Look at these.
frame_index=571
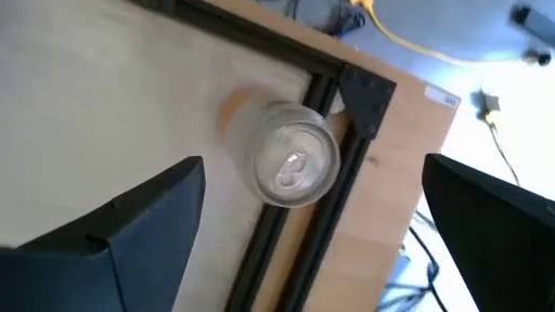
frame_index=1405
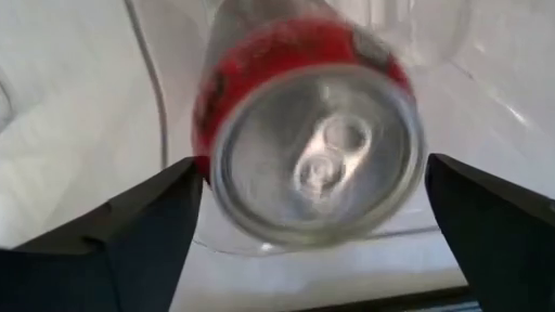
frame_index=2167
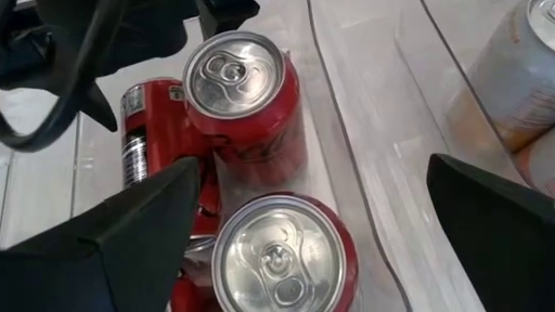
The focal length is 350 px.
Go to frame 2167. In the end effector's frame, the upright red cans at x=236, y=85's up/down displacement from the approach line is 0.2 in up.
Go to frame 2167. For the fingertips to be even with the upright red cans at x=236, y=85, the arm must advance 3.5 in.
